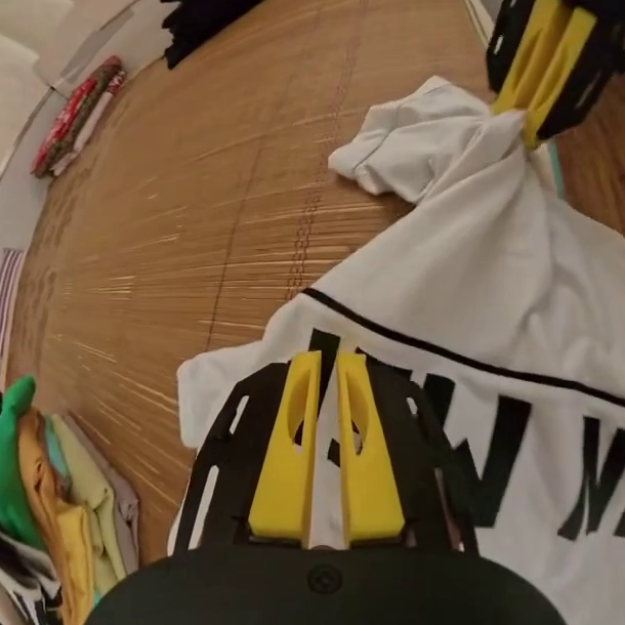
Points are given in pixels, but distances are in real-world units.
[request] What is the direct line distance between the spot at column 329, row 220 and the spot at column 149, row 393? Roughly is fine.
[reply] approx. 29 cm
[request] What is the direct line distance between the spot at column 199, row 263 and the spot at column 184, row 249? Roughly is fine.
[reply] approx. 4 cm
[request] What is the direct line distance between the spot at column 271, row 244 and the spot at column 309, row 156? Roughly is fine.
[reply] approx. 11 cm
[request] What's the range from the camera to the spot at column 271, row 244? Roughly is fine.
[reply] approx. 27 cm
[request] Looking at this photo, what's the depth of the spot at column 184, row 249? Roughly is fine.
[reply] approx. 34 cm
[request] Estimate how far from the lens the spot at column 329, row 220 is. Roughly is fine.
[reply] approx. 25 cm
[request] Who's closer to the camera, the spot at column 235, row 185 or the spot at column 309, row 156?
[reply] the spot at column 309, row 156
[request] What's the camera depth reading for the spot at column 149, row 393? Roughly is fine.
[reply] approx. 32 cm
